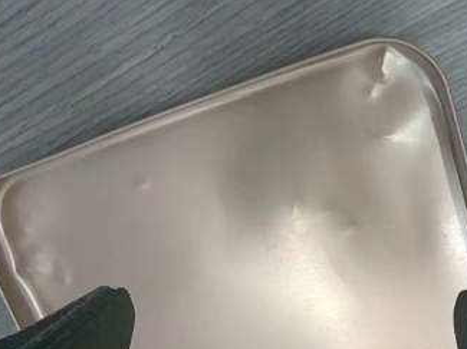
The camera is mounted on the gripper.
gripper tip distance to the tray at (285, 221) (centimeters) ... 6
